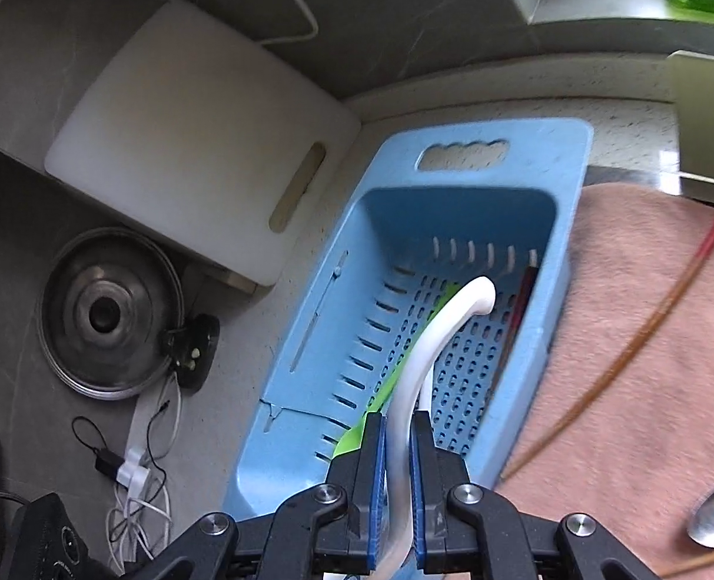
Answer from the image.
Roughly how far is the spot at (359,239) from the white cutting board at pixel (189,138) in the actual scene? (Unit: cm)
~26.8 centimeters
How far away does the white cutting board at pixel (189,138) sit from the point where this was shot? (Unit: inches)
~15.1 inches
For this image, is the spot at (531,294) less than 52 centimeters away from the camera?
yes
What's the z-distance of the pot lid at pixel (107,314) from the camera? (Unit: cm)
~52.2 centimeters
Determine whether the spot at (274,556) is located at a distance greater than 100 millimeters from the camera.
no
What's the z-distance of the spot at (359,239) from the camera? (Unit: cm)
~29.6 centimeters
